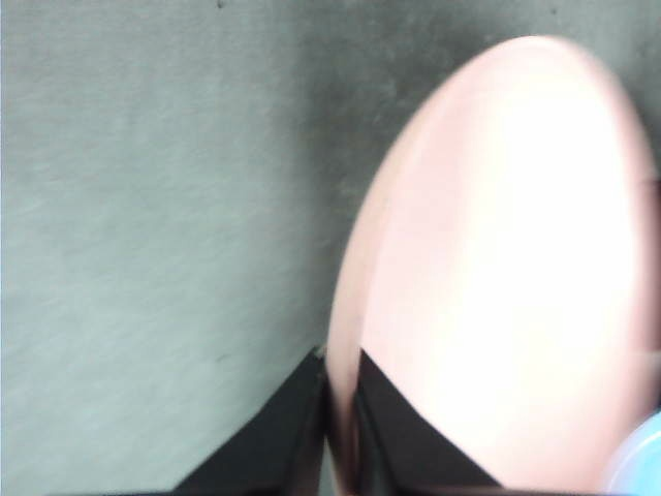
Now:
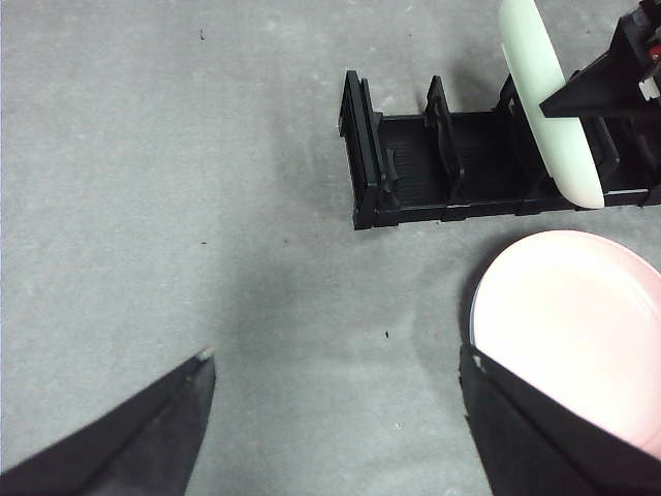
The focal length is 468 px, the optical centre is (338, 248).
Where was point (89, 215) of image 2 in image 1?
[76, 309]
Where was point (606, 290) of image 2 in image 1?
out of view
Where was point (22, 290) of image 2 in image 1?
[8, 405]
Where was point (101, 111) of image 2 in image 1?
[81, 142]
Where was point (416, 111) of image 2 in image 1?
hidden
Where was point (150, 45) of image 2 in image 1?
[145, 21]
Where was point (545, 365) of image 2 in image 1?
out of view
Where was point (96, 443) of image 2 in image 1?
on the gripper
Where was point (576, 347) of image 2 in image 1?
out of view
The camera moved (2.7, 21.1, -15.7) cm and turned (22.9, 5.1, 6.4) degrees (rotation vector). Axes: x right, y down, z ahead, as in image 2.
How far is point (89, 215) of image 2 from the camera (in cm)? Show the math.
Match in image 1: (76, 309)
Lens distortion: small
Corrected for the turn = (76, 309) rotated by (-22.9, -5.1, -6.4) degrees = (-11, 574)
Disparity in y = 574 - 215 = 359 px
Pixels from centre = 574 - 248 = 326 px
Depth = (focal length * move down - pixels from centre * move ahead) / disparity = (468 * 21.1 - 326 * (-15.7)) / 359 = (9874.8 - (-5118.2)) / 359 = 14993 / 359 = 41.8 cm
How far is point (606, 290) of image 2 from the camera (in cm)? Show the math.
Match in image 1: out of view, so can't triangulate
Depth ~ 43.1 cm
